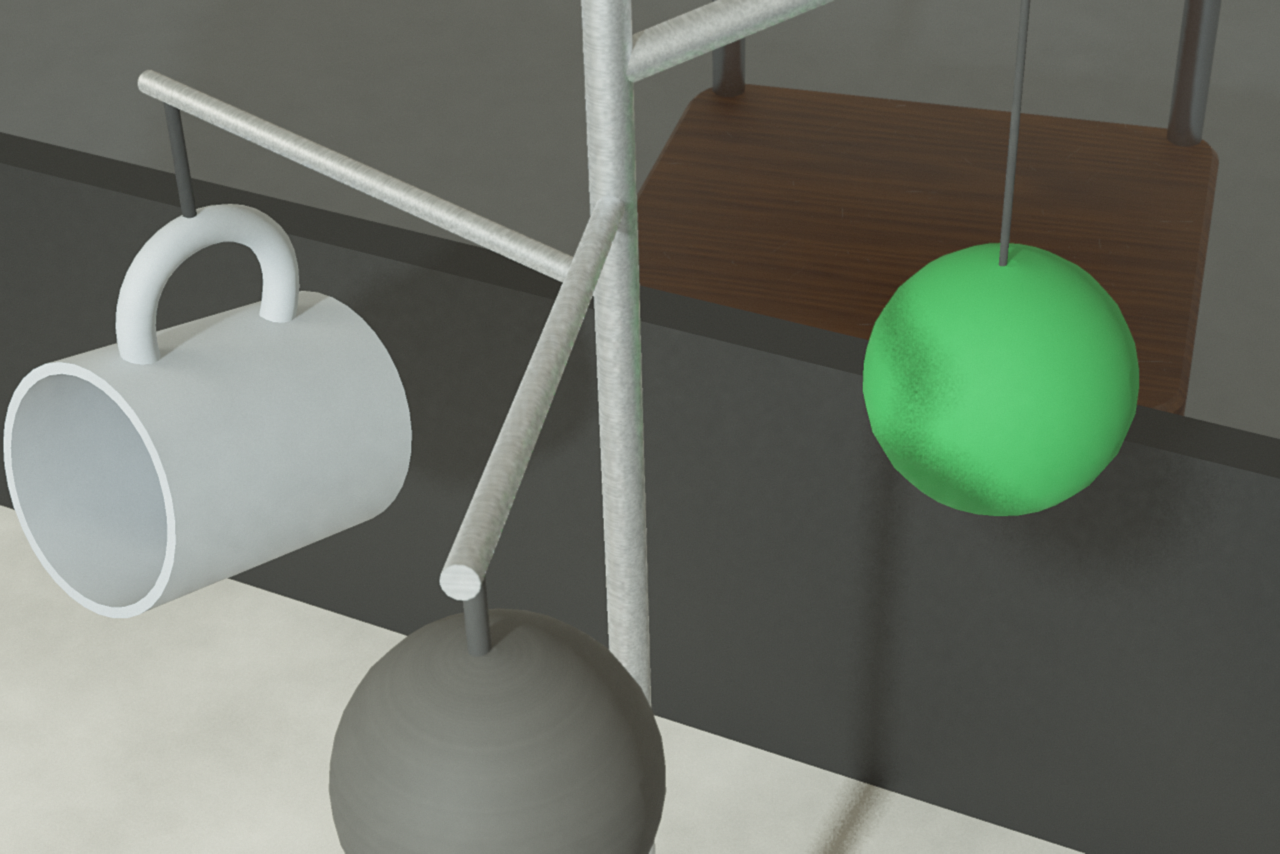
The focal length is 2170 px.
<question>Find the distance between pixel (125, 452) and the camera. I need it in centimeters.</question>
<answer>~61.6cm</answer>
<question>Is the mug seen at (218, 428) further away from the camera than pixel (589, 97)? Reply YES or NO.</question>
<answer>YES</answer>
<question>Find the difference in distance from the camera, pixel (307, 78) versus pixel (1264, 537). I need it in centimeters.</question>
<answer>~224.7cm</answer>
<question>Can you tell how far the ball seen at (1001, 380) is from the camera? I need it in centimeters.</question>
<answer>~49.8cm</answer>
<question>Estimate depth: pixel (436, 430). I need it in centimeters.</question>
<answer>~79.5cm</answer>
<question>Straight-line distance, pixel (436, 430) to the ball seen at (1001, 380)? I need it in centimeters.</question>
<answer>~33.6cm</answer>
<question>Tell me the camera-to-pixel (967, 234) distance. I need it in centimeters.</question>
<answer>~164.2cm</answer>
